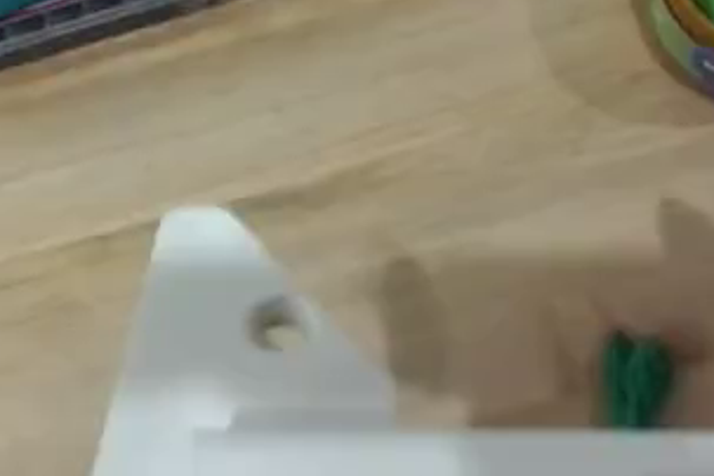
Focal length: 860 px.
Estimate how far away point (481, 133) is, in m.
0.485
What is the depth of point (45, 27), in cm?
51.8
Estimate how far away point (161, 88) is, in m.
0.525
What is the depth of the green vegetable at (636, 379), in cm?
41.8
